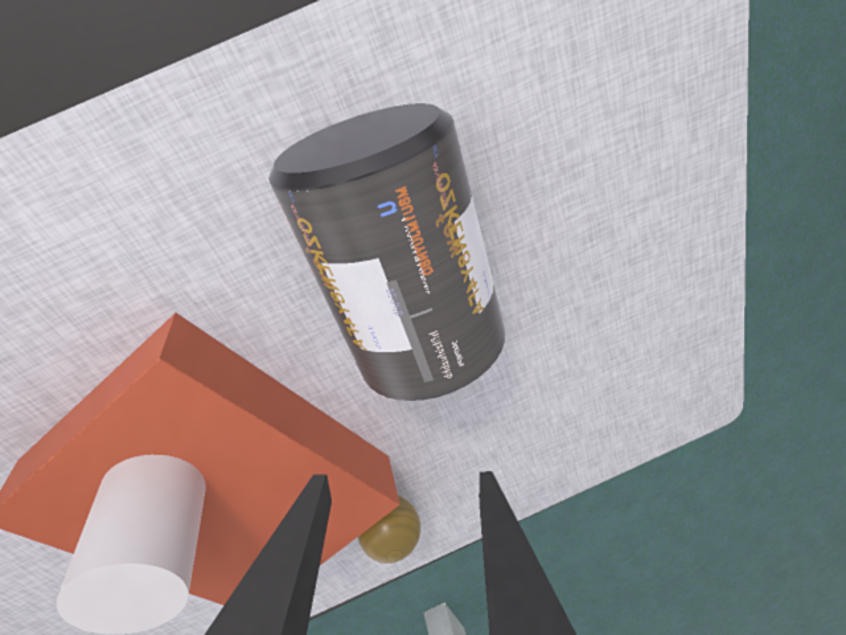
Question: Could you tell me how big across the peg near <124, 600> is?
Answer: 46 mm.

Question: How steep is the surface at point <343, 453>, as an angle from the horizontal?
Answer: 90°.

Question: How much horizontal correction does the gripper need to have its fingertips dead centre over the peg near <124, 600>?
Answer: 152 mm.

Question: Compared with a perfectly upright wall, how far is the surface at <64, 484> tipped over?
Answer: 90°.

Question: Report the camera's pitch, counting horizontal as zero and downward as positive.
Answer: 56°.

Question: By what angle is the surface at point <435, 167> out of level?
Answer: 35°.

